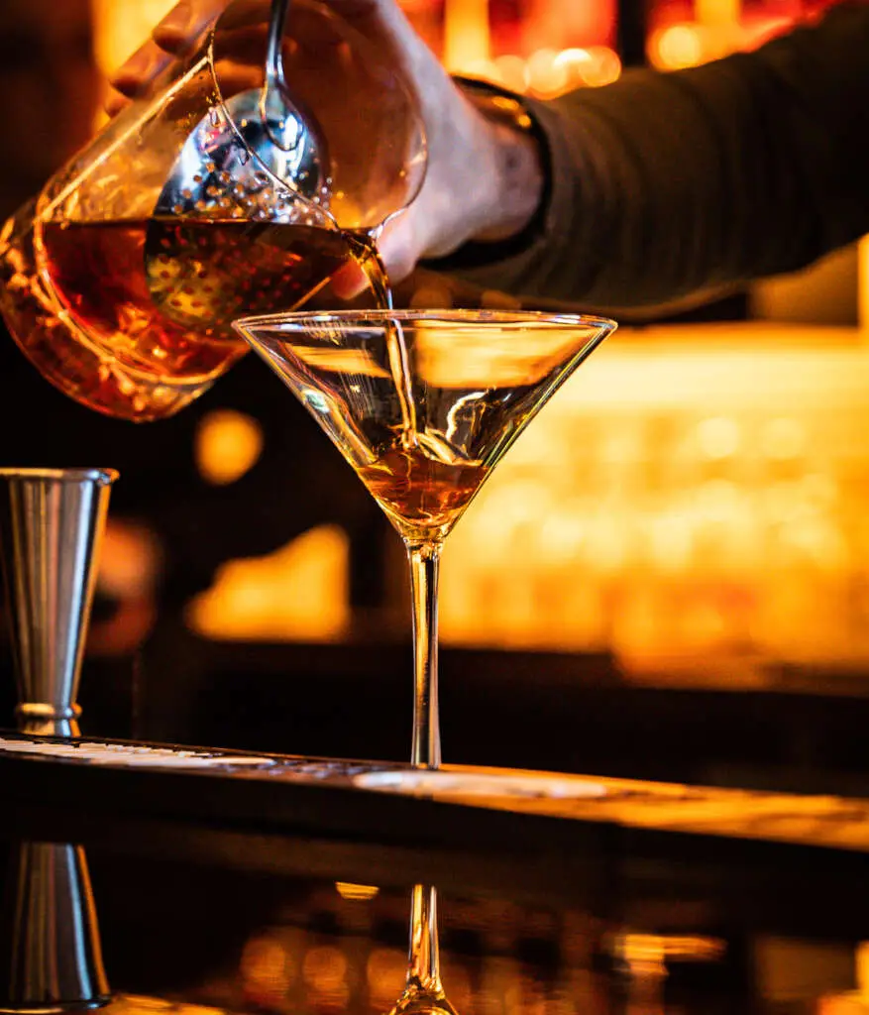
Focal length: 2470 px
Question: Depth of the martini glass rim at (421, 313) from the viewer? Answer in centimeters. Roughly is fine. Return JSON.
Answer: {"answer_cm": 72}

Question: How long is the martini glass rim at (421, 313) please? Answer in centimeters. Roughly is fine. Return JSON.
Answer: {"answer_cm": 11}

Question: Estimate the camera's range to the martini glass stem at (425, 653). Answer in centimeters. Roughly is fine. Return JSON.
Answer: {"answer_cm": 73}

